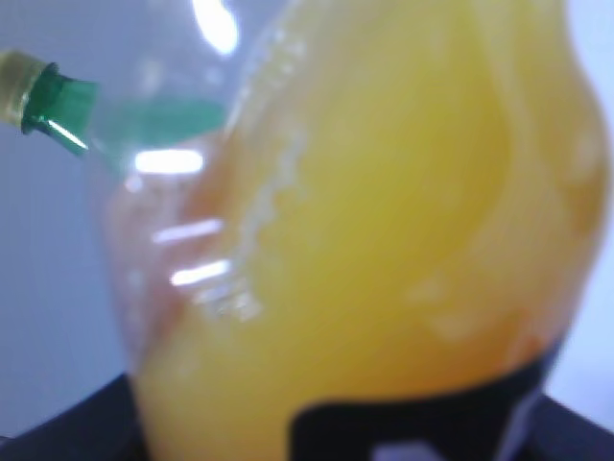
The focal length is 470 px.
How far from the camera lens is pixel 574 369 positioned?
0.597ft

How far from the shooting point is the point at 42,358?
0.333 metres

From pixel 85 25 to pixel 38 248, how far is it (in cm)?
15.5

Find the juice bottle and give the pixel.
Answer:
(384,250)

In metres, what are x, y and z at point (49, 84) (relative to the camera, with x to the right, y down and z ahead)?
(-0.105, -0.053, 0.191)

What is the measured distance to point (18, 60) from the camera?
0.186 meters

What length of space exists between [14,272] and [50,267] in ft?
0.077

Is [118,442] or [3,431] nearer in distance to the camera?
[118,442]

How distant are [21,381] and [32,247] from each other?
0.302 feet

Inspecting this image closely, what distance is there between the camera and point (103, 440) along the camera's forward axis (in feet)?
0.213

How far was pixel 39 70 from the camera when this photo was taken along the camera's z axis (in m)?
0.188

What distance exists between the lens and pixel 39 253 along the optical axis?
13.19 inches

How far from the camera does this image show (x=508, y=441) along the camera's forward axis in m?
0.067

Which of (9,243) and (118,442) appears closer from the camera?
(118,442)

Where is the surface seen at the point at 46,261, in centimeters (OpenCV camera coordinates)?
(-18.5, 3.2, 33.5)

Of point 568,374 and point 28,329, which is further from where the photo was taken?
point 28,329

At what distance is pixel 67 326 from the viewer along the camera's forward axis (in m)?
0.336
